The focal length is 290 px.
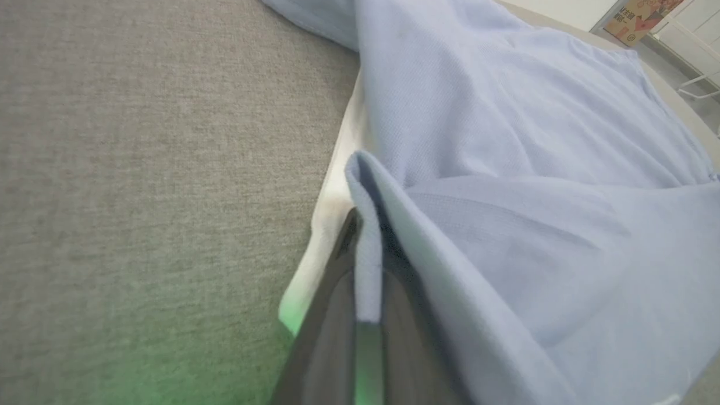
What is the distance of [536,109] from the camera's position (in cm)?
18.0

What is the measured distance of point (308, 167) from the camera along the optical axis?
0.359 ft

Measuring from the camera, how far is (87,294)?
0.237ft

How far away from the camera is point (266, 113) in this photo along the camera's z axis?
11.5 centimetres

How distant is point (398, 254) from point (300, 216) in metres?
0.039

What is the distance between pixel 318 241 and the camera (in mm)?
97

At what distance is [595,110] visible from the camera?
218 mm

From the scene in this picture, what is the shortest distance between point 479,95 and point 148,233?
12.8cm

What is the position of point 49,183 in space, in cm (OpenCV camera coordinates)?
(-9.3, -0.6, 7.9)

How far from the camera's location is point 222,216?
92mm

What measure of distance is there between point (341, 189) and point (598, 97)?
0.792ft

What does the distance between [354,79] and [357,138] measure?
0.039m

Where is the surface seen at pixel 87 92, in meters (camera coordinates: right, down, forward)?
(-0.097, -0.039, 0.095)

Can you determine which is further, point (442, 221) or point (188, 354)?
point (442, 221)

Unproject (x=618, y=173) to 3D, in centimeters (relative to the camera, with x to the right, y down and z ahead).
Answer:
(17.2, -2.0, 18.4)

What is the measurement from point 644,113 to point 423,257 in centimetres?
33.5

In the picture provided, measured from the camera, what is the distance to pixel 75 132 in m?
0.087

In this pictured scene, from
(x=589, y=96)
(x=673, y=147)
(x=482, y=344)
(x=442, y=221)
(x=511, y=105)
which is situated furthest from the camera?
(x=673, y=147)

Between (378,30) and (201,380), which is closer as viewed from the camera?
(201,380)

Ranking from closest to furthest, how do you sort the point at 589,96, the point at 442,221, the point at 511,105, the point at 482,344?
the point at 482,344, the point at 442,221, the point at 511,105, the point at 589,96

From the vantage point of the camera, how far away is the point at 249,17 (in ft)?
0.457

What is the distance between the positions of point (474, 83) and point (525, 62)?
134 mm

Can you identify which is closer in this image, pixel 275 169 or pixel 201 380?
pixel 201 380
